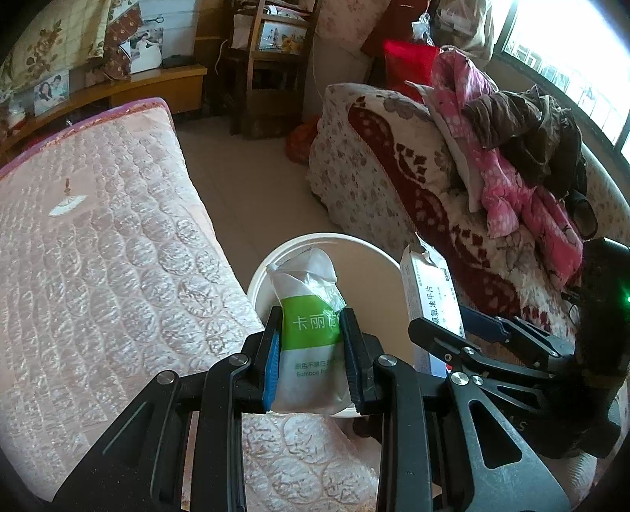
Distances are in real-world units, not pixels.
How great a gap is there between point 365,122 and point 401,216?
0.892ft

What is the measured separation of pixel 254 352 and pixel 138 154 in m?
0.368

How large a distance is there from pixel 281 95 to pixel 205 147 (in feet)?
1.631

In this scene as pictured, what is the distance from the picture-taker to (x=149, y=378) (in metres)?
0.130

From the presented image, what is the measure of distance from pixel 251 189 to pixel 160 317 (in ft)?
2.888

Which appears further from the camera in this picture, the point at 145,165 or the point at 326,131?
the point at 326,131

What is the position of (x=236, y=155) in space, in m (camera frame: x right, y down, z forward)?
(-0.373, -0.507, 1.093)

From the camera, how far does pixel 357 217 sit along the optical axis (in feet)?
2.560

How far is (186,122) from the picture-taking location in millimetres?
1234

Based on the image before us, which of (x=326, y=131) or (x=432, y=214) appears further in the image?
(x=326, y=131)

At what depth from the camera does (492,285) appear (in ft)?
1.376

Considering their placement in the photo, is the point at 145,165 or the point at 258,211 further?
the point at 258,211

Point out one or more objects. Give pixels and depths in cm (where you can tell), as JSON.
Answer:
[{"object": "white bin", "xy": [260, 276]}, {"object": "green-and-white tissue packet", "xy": [309, 335], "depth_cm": 9.2}]

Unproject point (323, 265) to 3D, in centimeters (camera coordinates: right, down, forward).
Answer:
(0.6, 0.3, 11.3)

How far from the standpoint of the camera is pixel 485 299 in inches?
16.85

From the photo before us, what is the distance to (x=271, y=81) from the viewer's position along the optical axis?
43.84 inches

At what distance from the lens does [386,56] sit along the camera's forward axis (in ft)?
2.146

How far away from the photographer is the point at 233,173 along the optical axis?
1.007m
